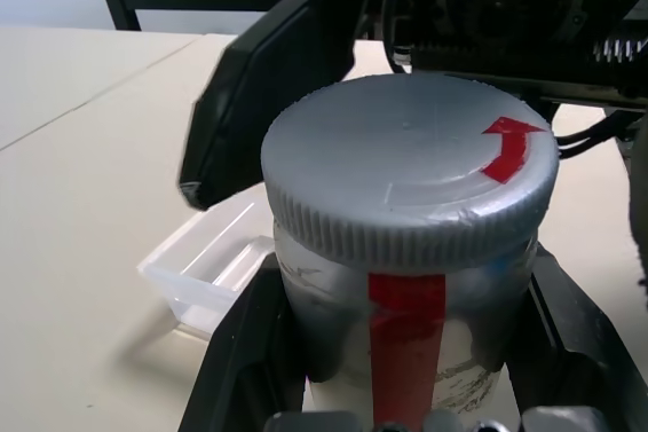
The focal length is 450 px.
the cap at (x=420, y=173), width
4.9cm.

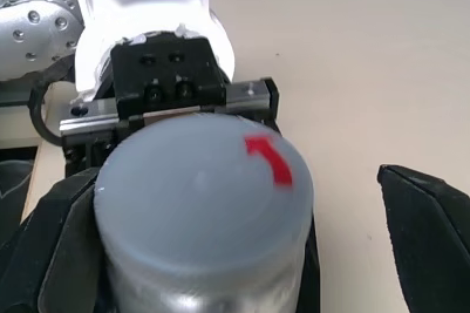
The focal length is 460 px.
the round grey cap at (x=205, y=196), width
5.3cm.

